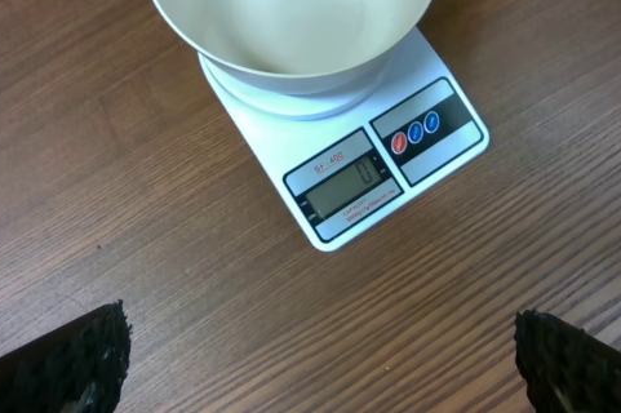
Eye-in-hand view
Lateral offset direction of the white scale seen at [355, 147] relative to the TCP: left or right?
Right, that's it.
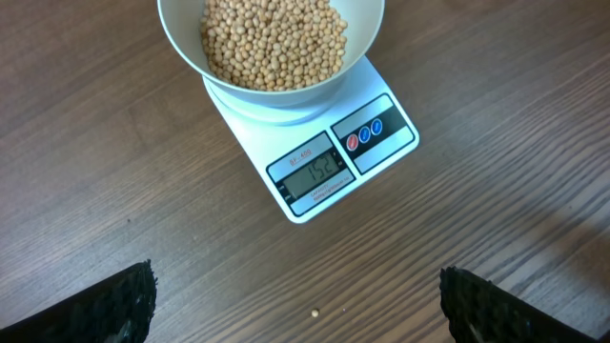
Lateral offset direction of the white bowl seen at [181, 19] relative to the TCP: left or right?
Left, that's it.
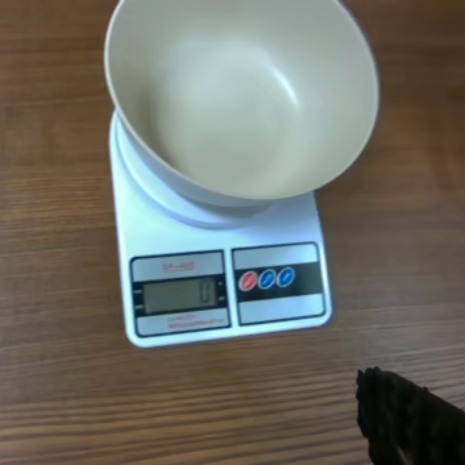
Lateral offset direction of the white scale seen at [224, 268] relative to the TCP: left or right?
Right, that's it.
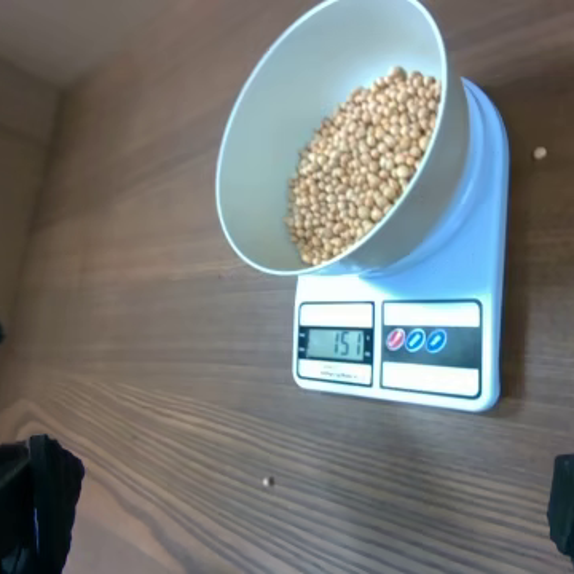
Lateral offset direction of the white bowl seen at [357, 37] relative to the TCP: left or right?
Right, that's it.
